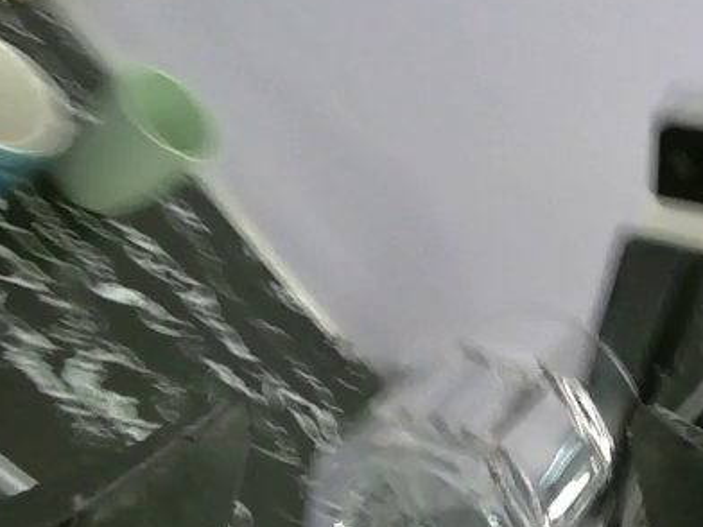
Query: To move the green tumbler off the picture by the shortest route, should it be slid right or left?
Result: left
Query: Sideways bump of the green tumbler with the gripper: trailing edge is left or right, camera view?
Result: right
